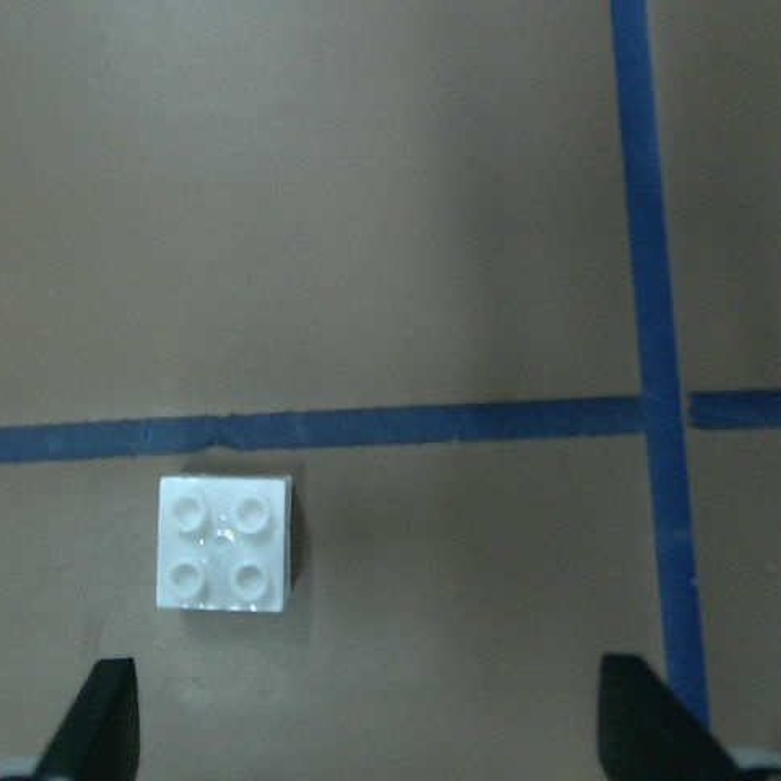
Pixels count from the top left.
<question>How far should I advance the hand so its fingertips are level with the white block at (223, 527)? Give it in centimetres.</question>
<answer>4 centimetres.</answer>
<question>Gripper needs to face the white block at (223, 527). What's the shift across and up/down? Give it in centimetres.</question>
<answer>Left 4 centimetres, then up 2 centimetres.</answer>
